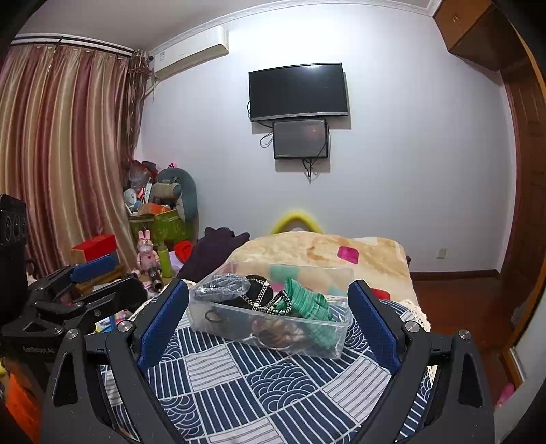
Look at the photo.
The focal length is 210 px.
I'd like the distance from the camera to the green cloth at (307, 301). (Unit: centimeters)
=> 27 centimeters
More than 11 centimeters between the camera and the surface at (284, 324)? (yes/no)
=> yes
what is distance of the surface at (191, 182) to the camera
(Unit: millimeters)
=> 1739 millimeters
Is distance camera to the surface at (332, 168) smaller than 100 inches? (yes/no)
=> yes
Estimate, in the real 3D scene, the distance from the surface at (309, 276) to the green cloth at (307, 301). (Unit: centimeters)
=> 12 centimeters
